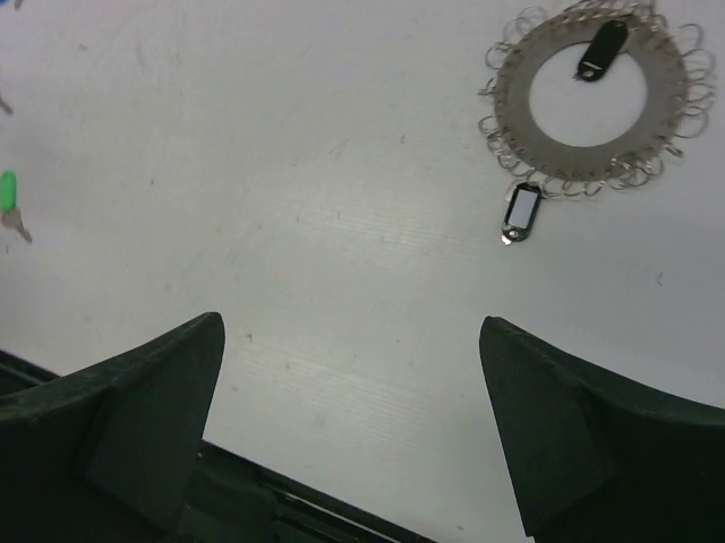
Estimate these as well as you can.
<question>Compared to 4 cm, is the black tag @ (613, 34) wider? Reply YES or NO.</question>
<answer>NO.</answer>
<question>How far into the scene is the black tag @ (613, 34), counting from the camera?</question>
<answer>34.1 cm.</answer>
